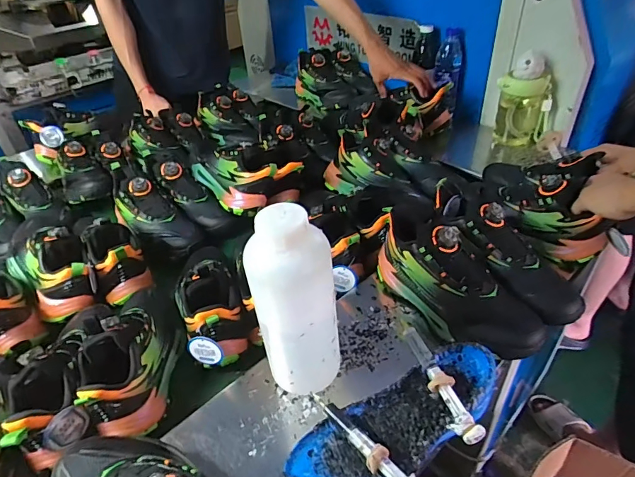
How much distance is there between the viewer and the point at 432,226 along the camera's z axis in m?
0.584

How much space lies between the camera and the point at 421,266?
587 mm

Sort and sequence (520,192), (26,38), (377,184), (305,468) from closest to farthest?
(305,468) → (520,192) → (377,184) → (26,38)

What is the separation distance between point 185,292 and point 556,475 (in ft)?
2.550

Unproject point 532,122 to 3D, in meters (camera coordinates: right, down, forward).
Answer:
(0.496, -0.267, 0.971)

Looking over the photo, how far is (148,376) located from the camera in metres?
0.531

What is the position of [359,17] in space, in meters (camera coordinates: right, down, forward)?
(0.097, -0.511, 0.971)

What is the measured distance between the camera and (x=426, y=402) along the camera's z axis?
1.591ft

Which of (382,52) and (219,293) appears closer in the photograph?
(219,293)

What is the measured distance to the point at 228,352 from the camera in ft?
1.917

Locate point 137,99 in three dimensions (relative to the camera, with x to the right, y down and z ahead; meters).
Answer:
(-0.517, -0.399, 1.206)

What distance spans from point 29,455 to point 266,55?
1.470m

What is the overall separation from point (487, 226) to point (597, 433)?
865 millimetres

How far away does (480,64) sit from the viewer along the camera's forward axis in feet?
3.328

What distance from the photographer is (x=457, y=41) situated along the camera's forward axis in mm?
1021

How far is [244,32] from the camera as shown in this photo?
1646 millimetres

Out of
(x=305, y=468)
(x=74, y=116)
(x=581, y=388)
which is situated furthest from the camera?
(x=581, y=388)

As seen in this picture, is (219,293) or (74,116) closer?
(219,293)

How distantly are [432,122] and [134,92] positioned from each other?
2.780 ft

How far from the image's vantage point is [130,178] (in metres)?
0.820

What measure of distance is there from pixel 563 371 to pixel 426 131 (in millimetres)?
987

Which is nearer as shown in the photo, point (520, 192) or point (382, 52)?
point (520, 192)

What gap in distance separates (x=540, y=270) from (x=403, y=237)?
0.631 ft
